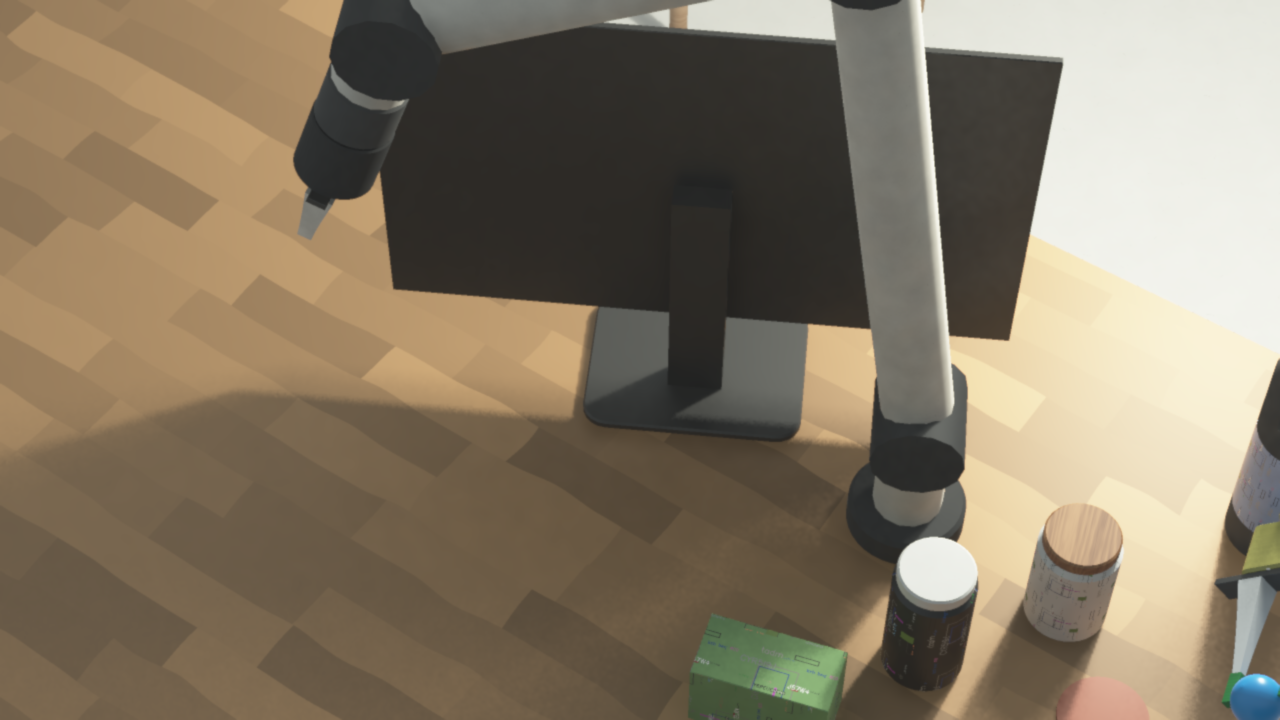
Prompt: Estimate how far from the lens the box @ x=763, y=675 is. Answer in meters.
Response: 2.16 m

Prompt: Compare the ball @ x=1255, y=698 with the monitor @ x=699, y=205: which one is closer to the camera?
Response: The ball

Prompt: The point at x=826, y=28 and the jar @ x=929, y=614: which of them is farther from the lens?
Response: The point at x=826, y=28

Prompt: Say how far the box @ x=763, y=675 is from the monitor @ x=699, y=205. Answer in meters.
Response: 0.44 m

Prompt: Pick the farther one: the point at x=295, y=193 or the point at x=1267, y=467.
Response: The point at x=295, y=193

Prompt: Tell me the distance between the camera and the point at x=1252, y=475. Answer in meters.
Response: 2.27 m

Prompt: Estimate the distance between the camera and the point at x=10, y=385. Answer in meters.
Response: 2.46 m

